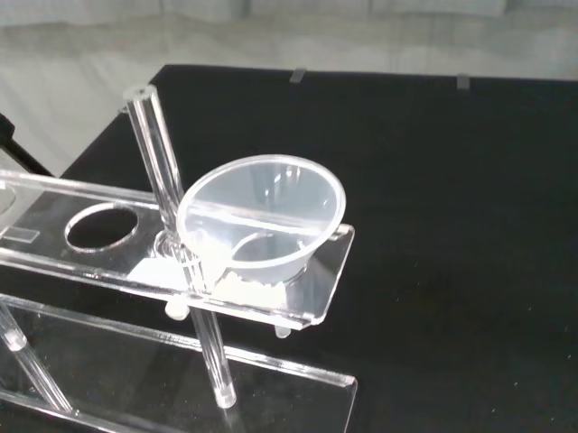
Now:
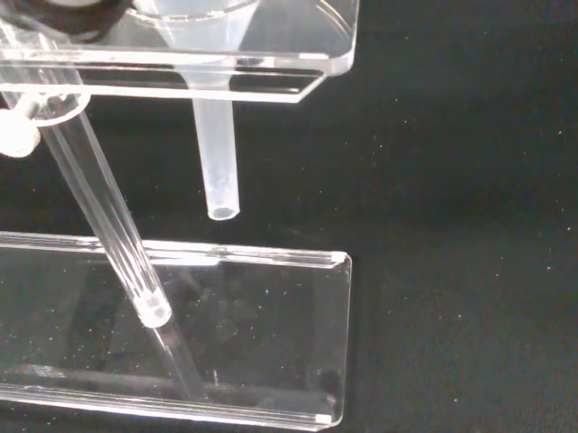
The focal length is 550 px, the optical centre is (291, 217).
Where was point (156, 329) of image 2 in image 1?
[225, 409]
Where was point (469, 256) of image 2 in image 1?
[439, 395]
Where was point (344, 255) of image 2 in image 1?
[353, 379]
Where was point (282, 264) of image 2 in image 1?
[312, 379]
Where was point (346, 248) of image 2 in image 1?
[356, 373]
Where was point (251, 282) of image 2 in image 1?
[289, 388]
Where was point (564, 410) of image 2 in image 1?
out of view
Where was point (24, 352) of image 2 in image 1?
[145, 409]
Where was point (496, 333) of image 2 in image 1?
out of view
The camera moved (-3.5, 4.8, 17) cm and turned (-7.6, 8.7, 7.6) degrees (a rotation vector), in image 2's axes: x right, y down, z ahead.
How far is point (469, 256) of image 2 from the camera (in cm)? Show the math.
In image 1: (439, 395)
Lens distortion: small
With the camera's turn undone = (439, 395) rotated by (7.6, -8.7, -7.6) degrees = (365, 299)
Shift in x = 365 - 469 = -104 px
Pixels from centre = 365 - 291 = 74 px
Depth = (focal length * move right - pixels from centre * move ahead) / shift = (550 * (-3.5) - 74 * 17) / (-104) = (-1925 - 1258) / (-104) = -3183 / (-104) = 30.6 cm
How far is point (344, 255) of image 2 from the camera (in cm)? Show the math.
In image 1: (353, 379)
Lens distortion: small
With the camera's turn undone = (353, 379) rotated by (7.6, -8.7, -7.6) degrees = (284, 298)
Shift in x = 284 - 344 = -60 px
Pixels from centre = 284 - 291 = -7 px
Depth = (focal length * move right - pixels from centre * move ahead) / shift = (550 * (-3.5) - (-7) * 17) / (-60) = (-1925 - (-119)) / (-60) = -1806 / (-60) = 30.1 cm
